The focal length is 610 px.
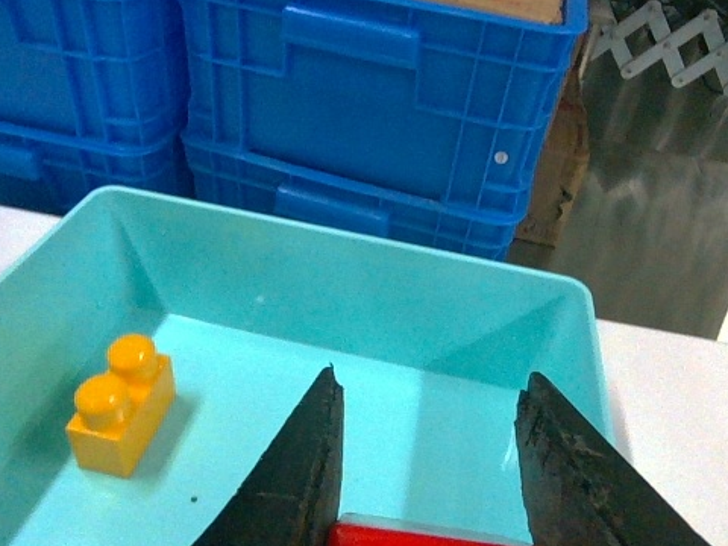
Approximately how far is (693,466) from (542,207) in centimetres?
60.4

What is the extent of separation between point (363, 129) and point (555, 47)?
0.527 feet

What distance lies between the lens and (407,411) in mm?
398

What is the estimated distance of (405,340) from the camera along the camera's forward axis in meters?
0.413

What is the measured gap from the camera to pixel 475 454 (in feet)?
1.241

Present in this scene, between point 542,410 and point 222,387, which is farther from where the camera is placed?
point 222,387

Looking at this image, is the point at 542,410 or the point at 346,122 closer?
the point at 542,410

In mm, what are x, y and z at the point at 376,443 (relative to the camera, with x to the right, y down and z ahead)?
(8, 105, 377)

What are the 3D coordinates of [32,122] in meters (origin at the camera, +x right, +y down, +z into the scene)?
(-0.291, -0.133, 0.531)

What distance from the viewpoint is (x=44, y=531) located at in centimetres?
31.3

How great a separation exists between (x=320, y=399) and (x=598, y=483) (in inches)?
1.52

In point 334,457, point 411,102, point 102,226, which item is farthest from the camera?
point 411,102

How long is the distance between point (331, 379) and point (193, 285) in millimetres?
339

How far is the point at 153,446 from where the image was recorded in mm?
354

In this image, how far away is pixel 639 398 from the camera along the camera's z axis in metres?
0.431

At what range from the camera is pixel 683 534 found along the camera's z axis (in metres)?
0.067

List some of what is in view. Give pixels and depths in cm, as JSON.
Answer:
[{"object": "blue box", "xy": [332, 272], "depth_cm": 39.2}]

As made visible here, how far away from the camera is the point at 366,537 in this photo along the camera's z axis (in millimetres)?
76
